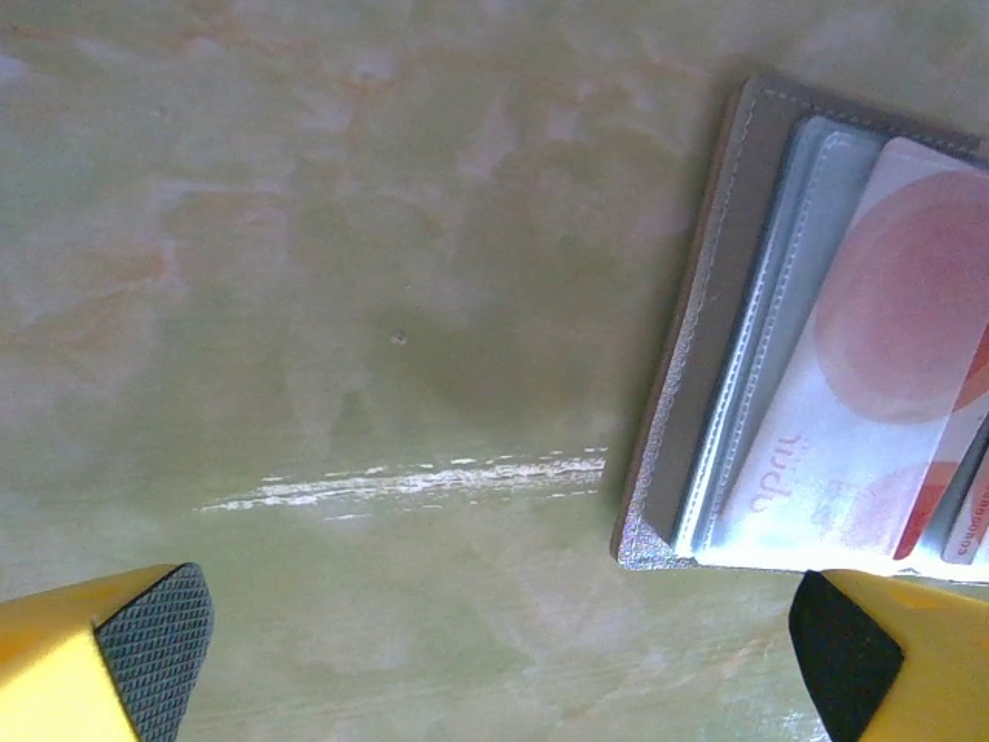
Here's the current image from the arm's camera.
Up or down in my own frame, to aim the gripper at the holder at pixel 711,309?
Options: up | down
up
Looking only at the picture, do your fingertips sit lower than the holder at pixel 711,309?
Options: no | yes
yes
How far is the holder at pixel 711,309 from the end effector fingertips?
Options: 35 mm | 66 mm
66 mm
